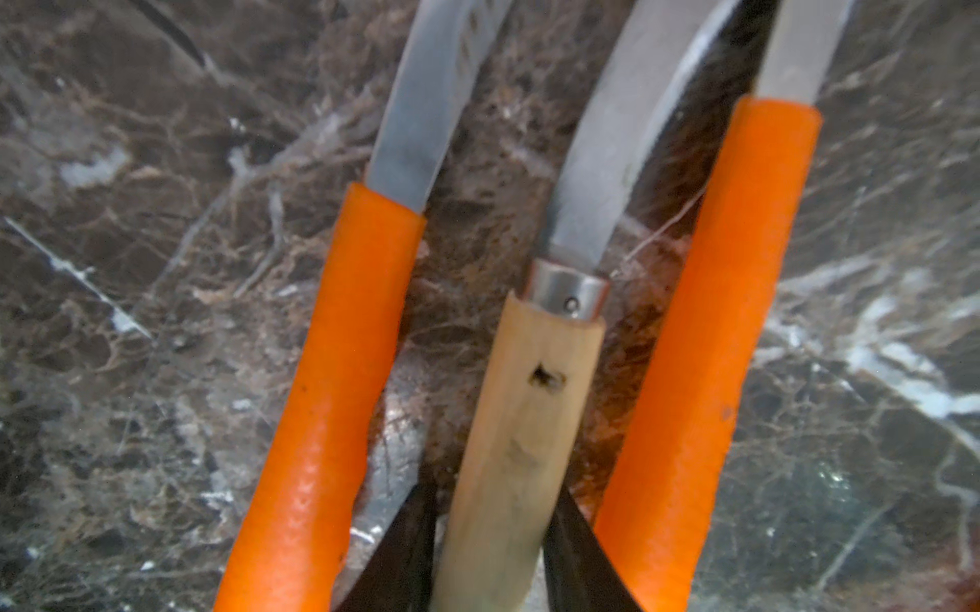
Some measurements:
The orange-handled sickle at (291,544) left of the gripper?
Answer:
yes
